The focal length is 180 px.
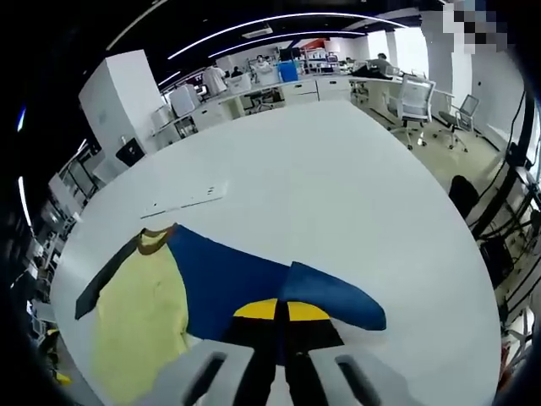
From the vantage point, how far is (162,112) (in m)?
1.731

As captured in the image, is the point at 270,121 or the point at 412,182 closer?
the point at 412,182

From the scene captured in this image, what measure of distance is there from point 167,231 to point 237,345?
1.121 ft

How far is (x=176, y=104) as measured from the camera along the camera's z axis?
165.5 cm

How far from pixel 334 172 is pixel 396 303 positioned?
0.254m

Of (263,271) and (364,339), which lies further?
(263,271)

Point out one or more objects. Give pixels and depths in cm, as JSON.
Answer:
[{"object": "thin white strip", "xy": [181, 201], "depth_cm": 39.0}, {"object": "blue sleeve", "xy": [228, 274], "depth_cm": 23.1}]

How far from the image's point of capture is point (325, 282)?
5.14 inches

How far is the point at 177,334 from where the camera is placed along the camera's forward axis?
0.171 metres

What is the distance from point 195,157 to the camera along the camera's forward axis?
0.559 metres

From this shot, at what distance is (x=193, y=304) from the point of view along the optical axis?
20.5 centimetres

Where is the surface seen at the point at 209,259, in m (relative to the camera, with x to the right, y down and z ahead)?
(-0.109, 0.066, 0.255)

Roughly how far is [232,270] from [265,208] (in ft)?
0.394

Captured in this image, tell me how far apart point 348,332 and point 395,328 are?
0.182ft

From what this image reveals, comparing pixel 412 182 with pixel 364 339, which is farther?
pixel 412 182

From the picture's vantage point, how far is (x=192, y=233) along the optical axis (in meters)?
0.300

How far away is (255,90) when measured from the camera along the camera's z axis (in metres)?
1.647

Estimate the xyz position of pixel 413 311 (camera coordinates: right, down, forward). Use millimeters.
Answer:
(155, 110, 140)
